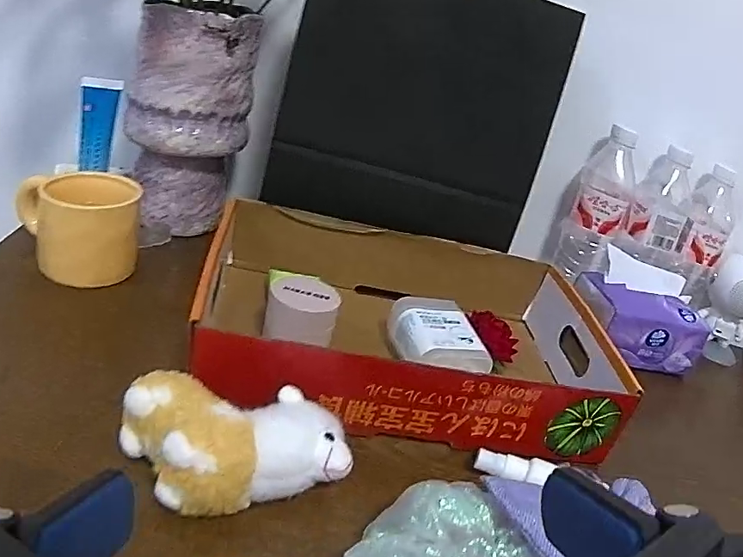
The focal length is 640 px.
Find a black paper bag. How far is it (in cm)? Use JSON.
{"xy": [423, 90], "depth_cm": 56.0}
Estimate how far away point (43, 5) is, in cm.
65.0
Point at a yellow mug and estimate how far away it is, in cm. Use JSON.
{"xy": [84, 218], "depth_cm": 49.9}
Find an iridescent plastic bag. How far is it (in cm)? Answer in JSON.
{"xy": [442, 556], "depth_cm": 30.5}
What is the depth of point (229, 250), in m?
0.580
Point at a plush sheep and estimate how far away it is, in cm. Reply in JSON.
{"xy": [223, 459], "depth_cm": 32.4}
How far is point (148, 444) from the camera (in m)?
0.349
